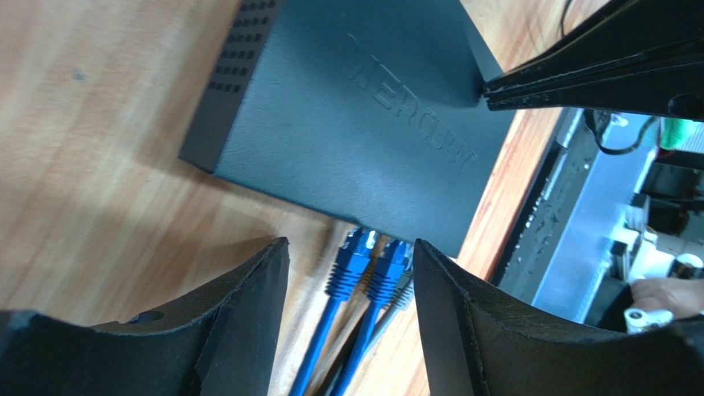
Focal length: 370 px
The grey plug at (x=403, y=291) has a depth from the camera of two hundred five millimetres.
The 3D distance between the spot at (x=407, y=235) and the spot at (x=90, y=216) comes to one hundred twenty millimetres.
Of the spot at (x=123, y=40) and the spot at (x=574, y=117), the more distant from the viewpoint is the spot at (x=574, y=117).
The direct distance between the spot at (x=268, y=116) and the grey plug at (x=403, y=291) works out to one hundred thirty-six millimetres.
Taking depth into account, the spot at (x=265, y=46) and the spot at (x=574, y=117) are three hundred sixty-six millimetres apart.
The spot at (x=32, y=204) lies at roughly ninety-two millimetres from the camera.
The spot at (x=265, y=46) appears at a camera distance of ninety-eight millimetres.
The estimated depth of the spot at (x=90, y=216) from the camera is one hundred two millimetres.
